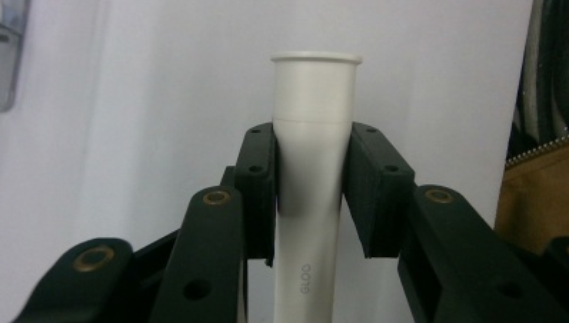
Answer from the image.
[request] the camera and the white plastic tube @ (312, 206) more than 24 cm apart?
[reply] No.
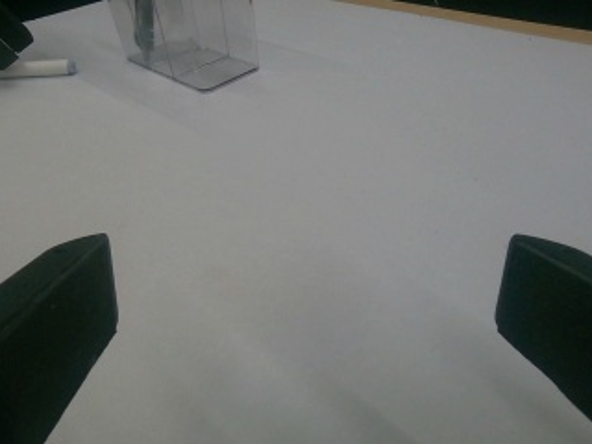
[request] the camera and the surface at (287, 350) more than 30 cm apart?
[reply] No.
